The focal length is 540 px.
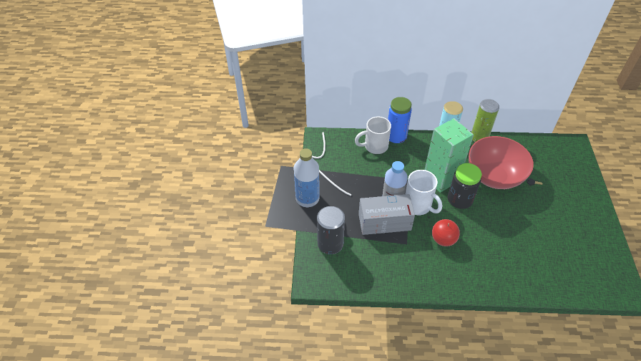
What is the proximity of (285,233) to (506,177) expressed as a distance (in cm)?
93.6

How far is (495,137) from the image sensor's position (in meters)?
1.505

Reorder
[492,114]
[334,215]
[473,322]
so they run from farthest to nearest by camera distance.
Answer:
[473,322]
[492,114]
[334,215]

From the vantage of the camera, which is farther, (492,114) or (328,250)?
(492,114)

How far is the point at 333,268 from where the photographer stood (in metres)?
1.323

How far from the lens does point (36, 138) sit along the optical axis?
2.458 metres

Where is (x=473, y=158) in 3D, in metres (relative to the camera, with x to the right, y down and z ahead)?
(0.429, -0.061, 1.507)

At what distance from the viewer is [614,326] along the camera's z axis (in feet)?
6.173

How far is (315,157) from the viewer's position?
154.4 centimetres

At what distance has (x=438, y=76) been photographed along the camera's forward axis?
67.61 inches

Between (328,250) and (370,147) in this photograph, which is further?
(370,147)

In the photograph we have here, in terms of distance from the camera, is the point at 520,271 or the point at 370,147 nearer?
the point at 520,271

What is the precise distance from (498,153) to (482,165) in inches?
2.36

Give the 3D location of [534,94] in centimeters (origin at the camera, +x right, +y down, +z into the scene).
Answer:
(69.9, -28.1, 175.7)

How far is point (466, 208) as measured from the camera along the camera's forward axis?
56.47 inches

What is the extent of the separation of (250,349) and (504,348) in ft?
2.839

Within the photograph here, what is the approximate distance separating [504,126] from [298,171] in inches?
35.13

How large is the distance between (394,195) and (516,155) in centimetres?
39.6

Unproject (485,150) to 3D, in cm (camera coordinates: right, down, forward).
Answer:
(46.6, -8.6, 152.3)

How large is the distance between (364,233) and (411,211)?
13.4cm

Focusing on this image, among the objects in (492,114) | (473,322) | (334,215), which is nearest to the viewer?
(334,215)

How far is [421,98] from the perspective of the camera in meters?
1.791

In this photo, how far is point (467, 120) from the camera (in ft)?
6.111
